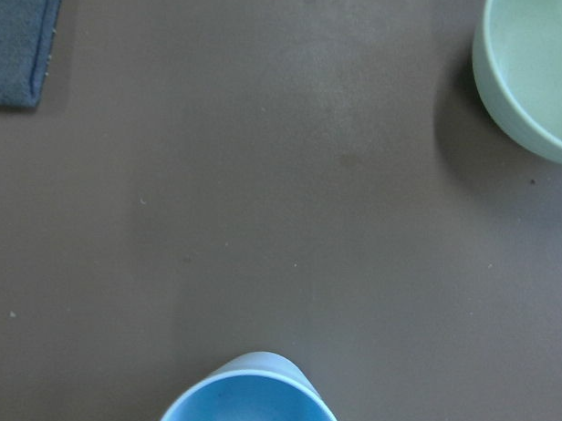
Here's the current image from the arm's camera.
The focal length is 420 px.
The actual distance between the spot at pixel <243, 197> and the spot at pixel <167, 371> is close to 10.8 cm.
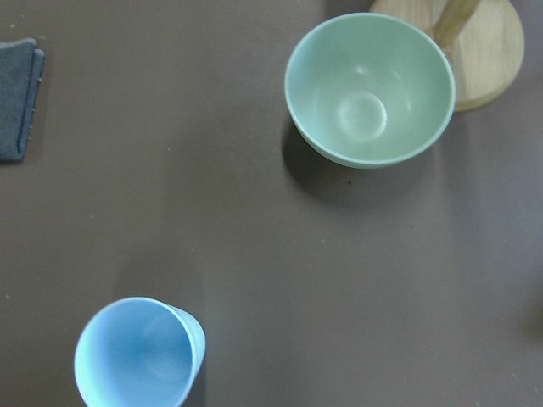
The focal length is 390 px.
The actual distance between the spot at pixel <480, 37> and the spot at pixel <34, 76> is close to 43.3 cm.
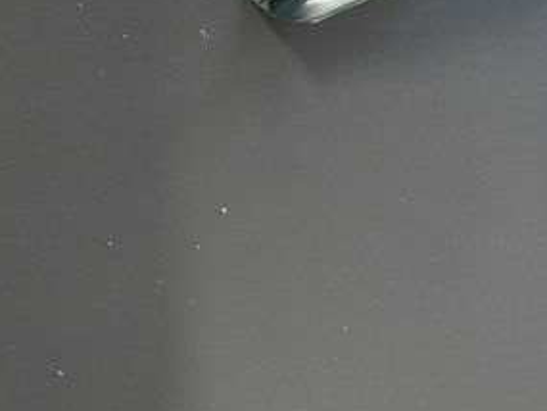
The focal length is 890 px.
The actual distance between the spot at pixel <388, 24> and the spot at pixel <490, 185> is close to 6.9 cm.
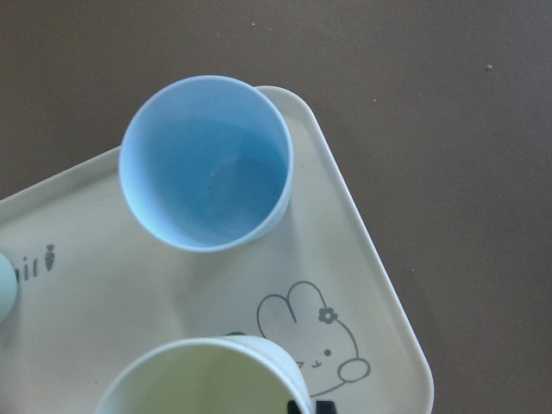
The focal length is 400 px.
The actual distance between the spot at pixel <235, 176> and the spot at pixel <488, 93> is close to 16.2 cm.
